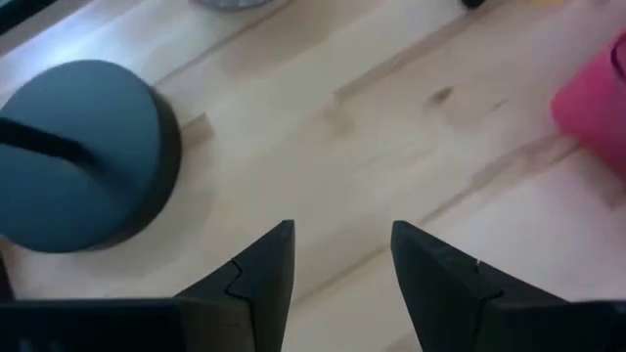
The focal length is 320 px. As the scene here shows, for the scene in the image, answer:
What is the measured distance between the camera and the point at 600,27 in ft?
0.762

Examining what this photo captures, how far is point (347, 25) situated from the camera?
25.7 cm

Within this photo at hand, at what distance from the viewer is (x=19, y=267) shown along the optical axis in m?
0.256

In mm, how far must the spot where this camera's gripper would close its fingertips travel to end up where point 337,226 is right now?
121

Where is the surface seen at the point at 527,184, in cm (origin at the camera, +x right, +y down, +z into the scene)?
(14.8, 0.4, 21.9)

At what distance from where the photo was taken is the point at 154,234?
24.6cm

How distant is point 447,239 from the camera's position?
219 mm

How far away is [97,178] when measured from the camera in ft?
0.756

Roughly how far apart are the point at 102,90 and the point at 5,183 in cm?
10.1

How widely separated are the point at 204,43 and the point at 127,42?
0.243 feet

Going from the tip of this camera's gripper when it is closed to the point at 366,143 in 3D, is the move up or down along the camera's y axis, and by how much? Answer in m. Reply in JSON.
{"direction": "up", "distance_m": 0.046}

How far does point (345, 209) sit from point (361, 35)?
0.140m

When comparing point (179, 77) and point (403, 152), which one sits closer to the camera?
point (403, 152)

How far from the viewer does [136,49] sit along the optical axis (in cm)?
27.8

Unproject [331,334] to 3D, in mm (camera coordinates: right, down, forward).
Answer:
(11, 107, 217)

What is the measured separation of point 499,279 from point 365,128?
18.4cm

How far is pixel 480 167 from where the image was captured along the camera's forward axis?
0.737 feet

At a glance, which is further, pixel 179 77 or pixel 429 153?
pixel 179 77

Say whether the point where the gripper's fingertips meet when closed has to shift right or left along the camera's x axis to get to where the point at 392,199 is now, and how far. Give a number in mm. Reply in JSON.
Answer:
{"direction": "right", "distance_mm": 45}

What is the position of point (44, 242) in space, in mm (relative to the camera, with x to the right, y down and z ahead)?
(-197, 46, 227)

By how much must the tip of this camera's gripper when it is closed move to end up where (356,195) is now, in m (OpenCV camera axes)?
(0.020, -0.007, 0.122)

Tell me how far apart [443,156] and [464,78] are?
0.063 meters

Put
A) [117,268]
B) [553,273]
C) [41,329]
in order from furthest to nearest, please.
[117,268], [553,273], [41,329]

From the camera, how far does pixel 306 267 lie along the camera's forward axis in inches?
8.95

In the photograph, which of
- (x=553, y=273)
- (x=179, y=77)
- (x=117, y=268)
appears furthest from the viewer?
(x=179, y=77)

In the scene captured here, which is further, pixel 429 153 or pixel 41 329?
pixel 429 153

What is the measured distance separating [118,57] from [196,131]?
0.350ft
